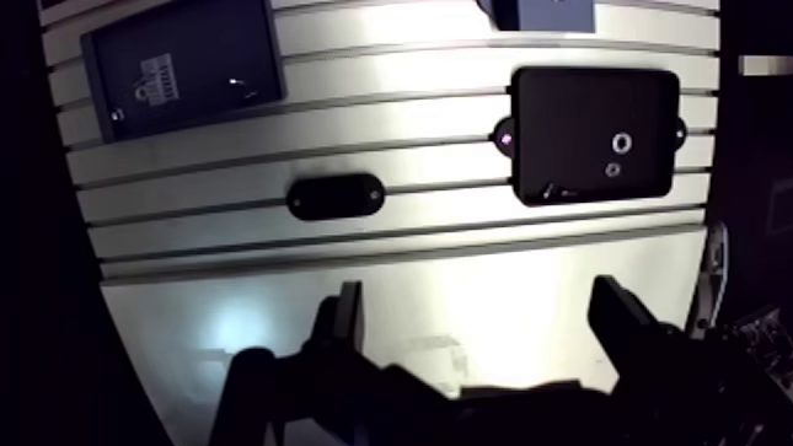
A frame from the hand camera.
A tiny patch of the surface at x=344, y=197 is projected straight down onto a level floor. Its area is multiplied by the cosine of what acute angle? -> 12 degrees
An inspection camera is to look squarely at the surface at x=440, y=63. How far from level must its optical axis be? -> 90 degrees
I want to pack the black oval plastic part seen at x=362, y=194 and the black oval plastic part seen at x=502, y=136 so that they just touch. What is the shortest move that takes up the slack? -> 12.3 cm
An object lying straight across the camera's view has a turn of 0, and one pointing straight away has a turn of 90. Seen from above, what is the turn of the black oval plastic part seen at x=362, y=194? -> 5 degrees
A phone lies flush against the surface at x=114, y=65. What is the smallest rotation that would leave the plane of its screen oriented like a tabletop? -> 3 degrees
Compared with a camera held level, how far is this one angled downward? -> 70 degrees
